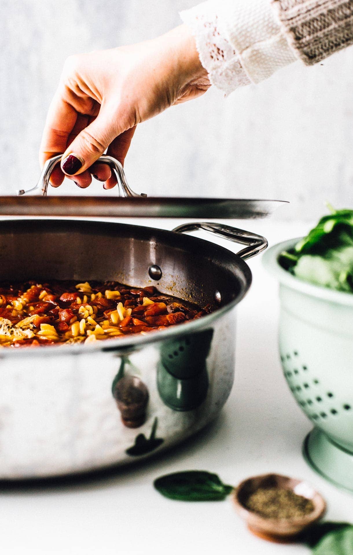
est. length of the basil leaf at (192, 486) = 5 cm.
required jaw opening for the wooden pinch bowl at (276, 524) = 5 cm.
the basil leaf at (192, 486) distance from viewpoint = 52 cm.
